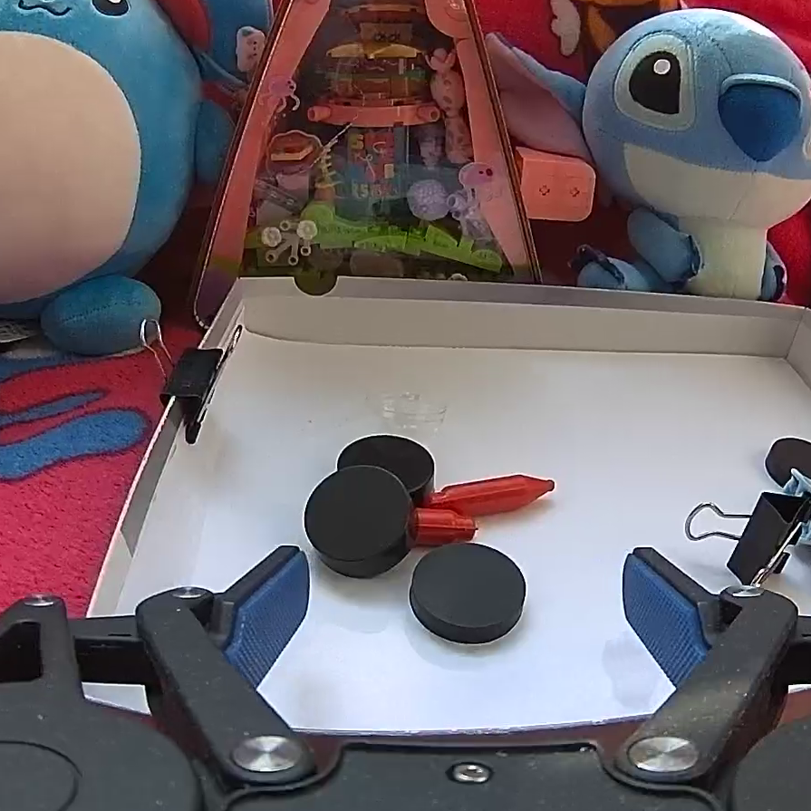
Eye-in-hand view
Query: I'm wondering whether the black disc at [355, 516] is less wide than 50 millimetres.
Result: Yes.
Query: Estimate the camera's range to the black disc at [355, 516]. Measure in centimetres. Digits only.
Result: 19
